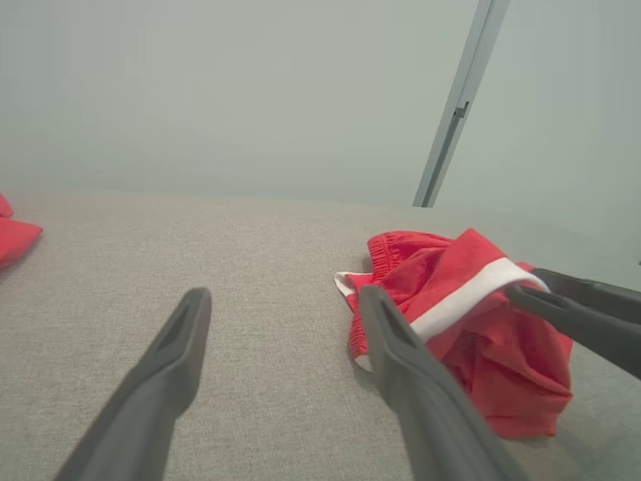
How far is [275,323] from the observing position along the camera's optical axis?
0.28 metres

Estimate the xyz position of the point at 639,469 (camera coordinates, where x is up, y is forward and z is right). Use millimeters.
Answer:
(-150, 242, 210)

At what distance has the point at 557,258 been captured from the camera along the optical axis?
50.0 centimetres

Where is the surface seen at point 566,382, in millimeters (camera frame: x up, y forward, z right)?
(-83, 223, 144)

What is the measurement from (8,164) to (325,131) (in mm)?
608

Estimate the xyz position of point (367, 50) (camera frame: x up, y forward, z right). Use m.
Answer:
(0.362, 0.752, 0.087)

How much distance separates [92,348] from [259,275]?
5.55 inches

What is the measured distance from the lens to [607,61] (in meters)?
0.91

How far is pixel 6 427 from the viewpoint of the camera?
170 millimetres

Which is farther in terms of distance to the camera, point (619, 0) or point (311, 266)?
point (619, 0)

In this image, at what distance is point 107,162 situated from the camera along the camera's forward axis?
702 mm

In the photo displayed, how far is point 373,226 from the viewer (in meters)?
0.47

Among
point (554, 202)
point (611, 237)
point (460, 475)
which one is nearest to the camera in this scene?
point (460, 475)

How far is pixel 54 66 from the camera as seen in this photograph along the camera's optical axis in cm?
60.6

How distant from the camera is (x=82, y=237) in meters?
0.33

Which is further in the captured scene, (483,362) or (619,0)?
(619,0)

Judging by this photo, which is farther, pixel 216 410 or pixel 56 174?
pixel 56 174

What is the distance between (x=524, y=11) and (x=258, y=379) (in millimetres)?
910

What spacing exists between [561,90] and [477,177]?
10.07 inches

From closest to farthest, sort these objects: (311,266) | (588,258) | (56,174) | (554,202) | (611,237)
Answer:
(311,266) → (588,258) → (56,174) → (554,202) → (611,237)

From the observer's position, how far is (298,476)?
0.19 meters

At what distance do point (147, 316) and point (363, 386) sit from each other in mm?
156

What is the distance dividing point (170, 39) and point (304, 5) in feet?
0.79
